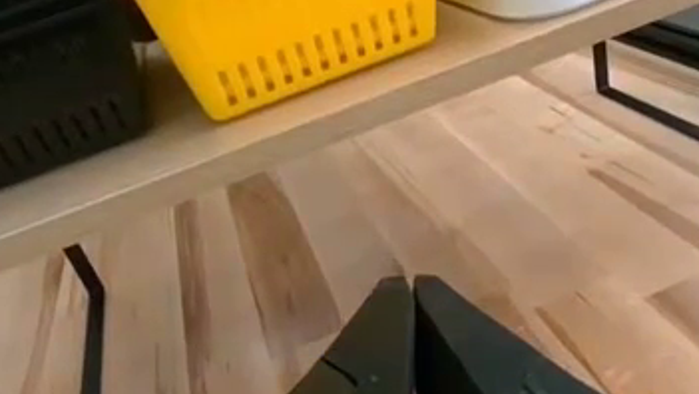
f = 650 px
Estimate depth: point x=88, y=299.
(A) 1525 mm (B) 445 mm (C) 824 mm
(B)
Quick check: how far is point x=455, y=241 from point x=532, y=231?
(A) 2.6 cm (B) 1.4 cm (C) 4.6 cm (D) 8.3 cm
(C)
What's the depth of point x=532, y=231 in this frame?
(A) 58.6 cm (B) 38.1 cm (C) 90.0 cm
(B)
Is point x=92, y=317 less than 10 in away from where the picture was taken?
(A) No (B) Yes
(A)
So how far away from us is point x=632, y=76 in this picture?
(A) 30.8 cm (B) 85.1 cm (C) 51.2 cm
(C)
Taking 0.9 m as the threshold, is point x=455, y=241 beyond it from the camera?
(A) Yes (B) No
(B)
